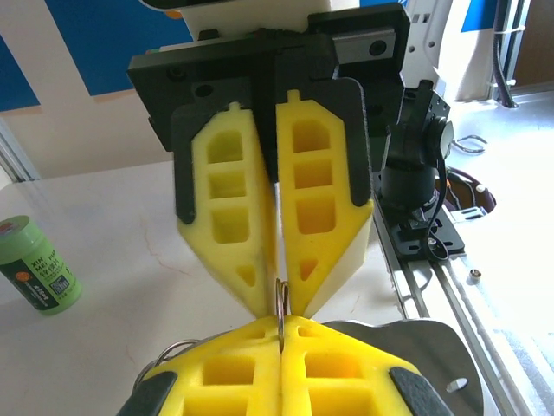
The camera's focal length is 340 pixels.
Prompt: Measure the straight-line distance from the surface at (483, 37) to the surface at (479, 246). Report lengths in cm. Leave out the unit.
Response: 44.5

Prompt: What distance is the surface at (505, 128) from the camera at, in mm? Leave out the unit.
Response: 547

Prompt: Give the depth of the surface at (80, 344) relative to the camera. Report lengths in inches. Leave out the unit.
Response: 13.4

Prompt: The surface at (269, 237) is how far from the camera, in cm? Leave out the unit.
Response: 9.6

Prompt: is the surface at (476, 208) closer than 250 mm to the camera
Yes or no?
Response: no

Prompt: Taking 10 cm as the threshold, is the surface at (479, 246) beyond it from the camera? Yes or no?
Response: yes

